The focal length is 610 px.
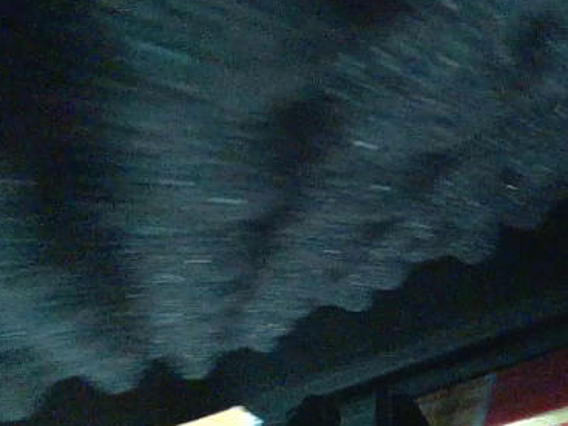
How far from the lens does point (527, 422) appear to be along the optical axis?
10.7 centimetres

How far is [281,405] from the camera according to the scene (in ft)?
0.540

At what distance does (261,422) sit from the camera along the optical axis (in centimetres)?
17.3

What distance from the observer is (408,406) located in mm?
84

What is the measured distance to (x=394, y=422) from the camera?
79 mm
